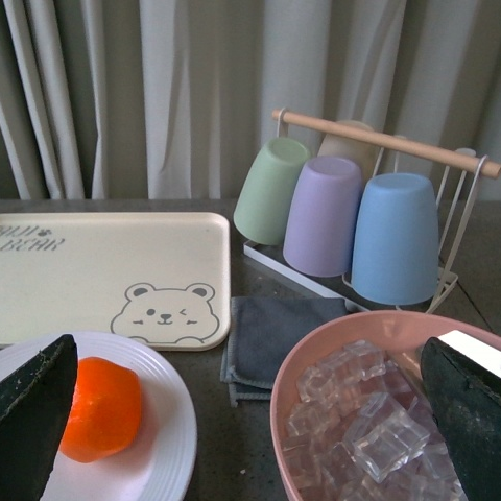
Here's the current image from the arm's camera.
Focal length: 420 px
toward the bear-print serving tray at pixel (139, 276), the camera-relative depth direction for the orange at pixel (104, 416): farther
Compared with the orange at pixel (104, 416), the jaws are further to the right in the image.
Since the grey cloth at pixel (269, 326) won't move, the plate at pixel (150, 470) must go to the right in the image to meet it.
To bring the bear-print serving tray at pixel (139, 276) to the horizontal middle of the image, push it to the right.
